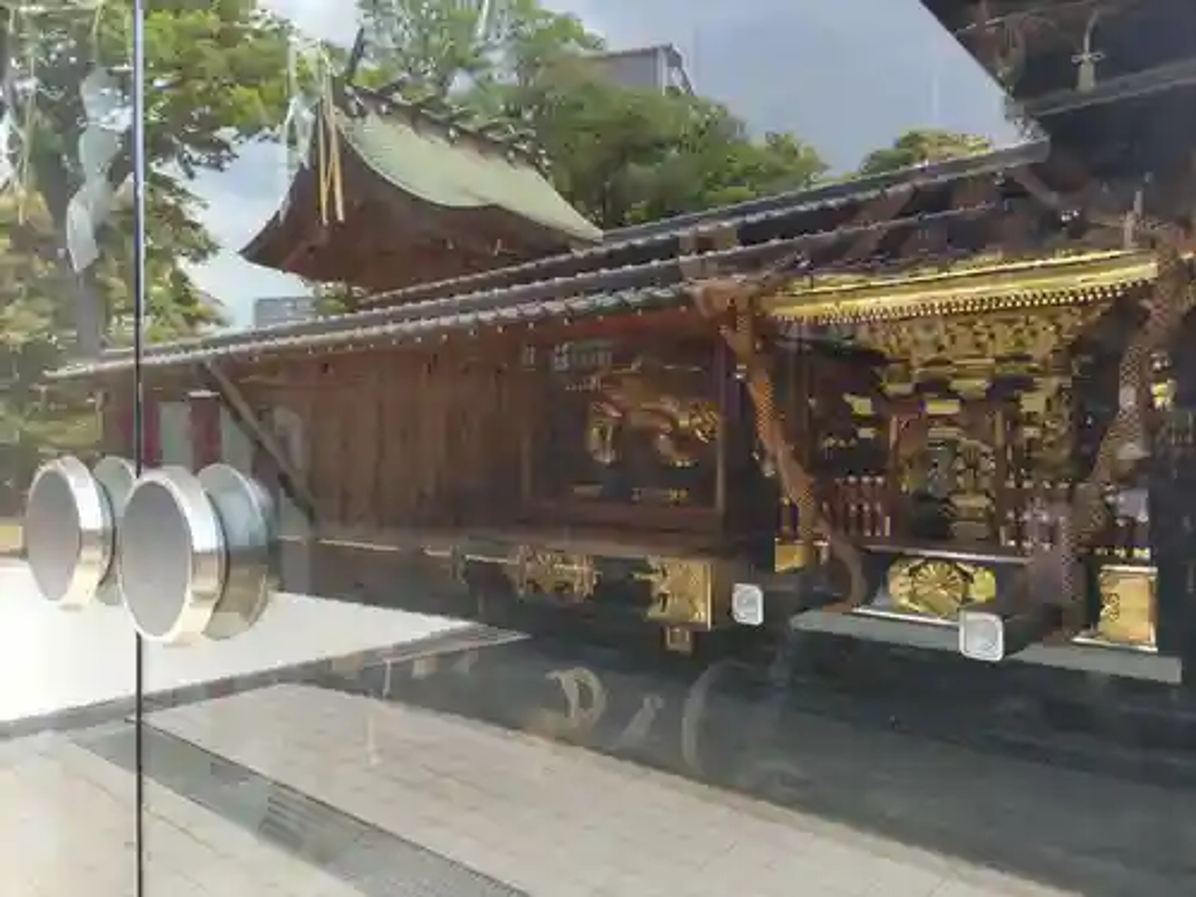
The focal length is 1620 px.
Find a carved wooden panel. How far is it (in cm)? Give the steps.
Position in the image: (627, 426)
Edge pixels: (539, 431), (721, 419)
Size in pixels = √((721 - 539)² + (431 - 419)²) = 182 px
Real size ≈ 55.8 cm
Depth = focal length · real size / size in pixels = 1620 · 55.8 / 182 = 496.7 cm
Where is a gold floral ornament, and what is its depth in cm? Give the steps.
Position in the image: (938, 587)
Edge pixels: (888, 584), (996, 587)
Size in pixels = √((996 - 888)² + (587 - 584)²) = 108 px
Real size ≈ 31.6 cm
Depth = focal length · real size / size in pixels = 1620 · 31.6 / 108 = 474.0 cm
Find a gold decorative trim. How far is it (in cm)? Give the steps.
Position in the image: (969, 290)
Edge pixels: (769, 309), (1156, 271)
Size in pixels = √((1156 - 769)² + (309 - 271)²) = 389 px
Real size ≈ 117.7 cm
Depth = focal length · real size / size in pixels = 1620 · 117.7 / 389 = 490.2 cm
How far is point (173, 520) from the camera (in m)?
5.455
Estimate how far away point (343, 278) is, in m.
5.435
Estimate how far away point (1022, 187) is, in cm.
439.0
